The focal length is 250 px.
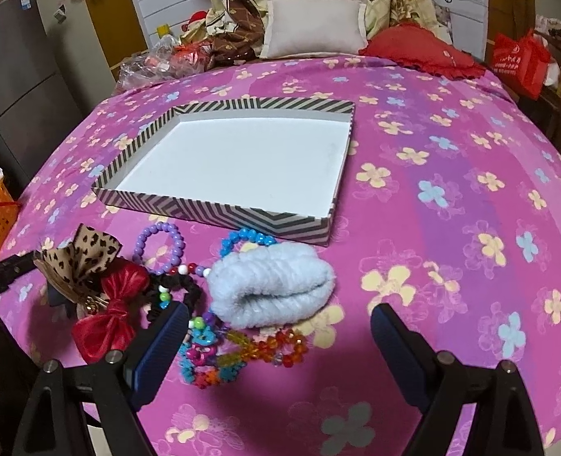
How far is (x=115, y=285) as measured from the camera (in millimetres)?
182

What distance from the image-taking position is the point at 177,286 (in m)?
0.207

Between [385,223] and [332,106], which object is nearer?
[385,223]

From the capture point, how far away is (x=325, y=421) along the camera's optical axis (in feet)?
0.411

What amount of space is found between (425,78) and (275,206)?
22.26 inches

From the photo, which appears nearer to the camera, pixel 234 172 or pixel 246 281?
pixel 246 281

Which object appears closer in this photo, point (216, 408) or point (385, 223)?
point (216, 408)

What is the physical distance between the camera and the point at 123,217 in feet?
0.924

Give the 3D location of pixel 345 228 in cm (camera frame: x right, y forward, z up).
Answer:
(5.8, 22.2, 0.0)

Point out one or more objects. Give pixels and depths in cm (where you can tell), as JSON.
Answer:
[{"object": "fluffy pale-blue scrunchie", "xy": [273, 279], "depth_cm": 14.7}, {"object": "red bow", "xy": [113, 316], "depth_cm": 16.7}, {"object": "black scrunchie", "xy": [176, 283], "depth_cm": 19.6}, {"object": "red cushion", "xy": [424, 56], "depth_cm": 50.4}, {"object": "shallow striped box", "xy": [215, 210], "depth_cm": 21.7}, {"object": "purple bead bracelet", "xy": [160, 249]}]

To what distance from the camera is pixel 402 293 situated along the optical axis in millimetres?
174

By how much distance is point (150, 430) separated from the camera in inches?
4.92

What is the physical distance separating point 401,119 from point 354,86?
161 millimetres

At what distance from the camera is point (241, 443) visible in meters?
0.120

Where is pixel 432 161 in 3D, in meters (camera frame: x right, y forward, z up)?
(0.191, 0.266, 0.085)

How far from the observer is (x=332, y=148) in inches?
11.76

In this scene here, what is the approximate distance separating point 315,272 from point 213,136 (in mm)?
293

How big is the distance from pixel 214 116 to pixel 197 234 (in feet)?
0.839
